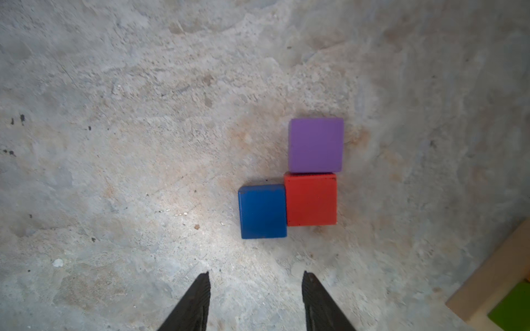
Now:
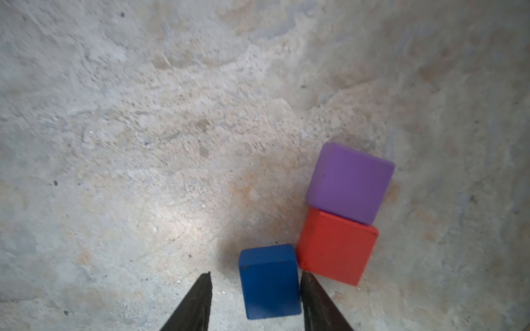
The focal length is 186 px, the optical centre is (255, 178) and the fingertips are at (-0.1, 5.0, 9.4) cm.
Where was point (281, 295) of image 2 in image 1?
[271, 223]
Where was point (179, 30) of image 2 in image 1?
[190, 2]
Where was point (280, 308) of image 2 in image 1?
[268, 229]
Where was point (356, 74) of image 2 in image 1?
[332, 37]
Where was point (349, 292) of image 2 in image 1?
[328, 225]
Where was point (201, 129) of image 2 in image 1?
[207, 83]
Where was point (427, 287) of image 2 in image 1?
[395, 222]
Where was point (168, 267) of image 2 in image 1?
[177, 201]
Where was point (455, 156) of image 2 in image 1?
[416, 106]
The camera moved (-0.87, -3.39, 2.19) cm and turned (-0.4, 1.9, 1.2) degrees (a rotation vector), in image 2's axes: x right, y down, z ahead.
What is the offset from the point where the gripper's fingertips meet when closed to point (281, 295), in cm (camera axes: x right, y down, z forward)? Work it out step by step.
Same point in image 1: (271, 223)
Lens distortion: small
Without the rotation = (271, 223) rotated by (0.4, -1.9, -1.2) degrees = (266, 221)
Disparity in y = 221 − 295 = -74 px
Pixels from centre = 221 − 178 = 43 px
Depth = (focal length × move down − pixels from centre × move ahead) ÷ disparity = (186 × (-3.39) − 43 × 2.19) ÷ (-74) = (-630.54 − 94.17) ÷ (-74) = -724.71 ÷ (-74) = 9.8 cm
Right of the camera ≈ 1.3 cm
Down from the camera ≈ 5.7 cm
From the fingertips = (right, down, depth) − fingertips = (1.3, 5.7, 9.8) − (-0.1, 5.0, 9.4) = (1.4, 0.7, 0.4) cm
Between the fingers? yes
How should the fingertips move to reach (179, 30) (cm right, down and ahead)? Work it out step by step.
Same point in image 1: (190, 2)
Lens distortion: small, but non-square pixels can throw off triangulation
Depth ≈ 9.2 cm
Right of the camera ≈ -3.8 cm
Down from the camera ≈ -6.8 cm
From the fingertips = (right, down, depth) − fingertips = (-3.8, -6.8, 9.2) − (-0.1, 5.0, 9.4) = (-3.7, -11.8, -0.2) cm
Between the fingers? no
